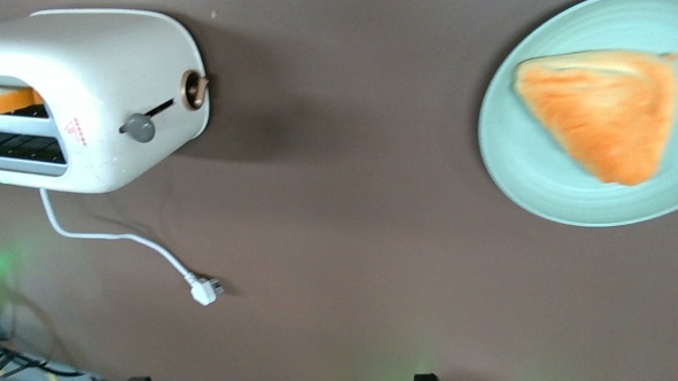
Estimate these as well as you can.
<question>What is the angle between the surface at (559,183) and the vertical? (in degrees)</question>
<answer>81°</answer>
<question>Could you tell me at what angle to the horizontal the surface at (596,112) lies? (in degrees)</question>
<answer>8°</answer>
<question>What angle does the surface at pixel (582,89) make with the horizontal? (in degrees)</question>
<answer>28°</answer>
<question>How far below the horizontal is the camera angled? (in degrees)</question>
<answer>57°</answer>
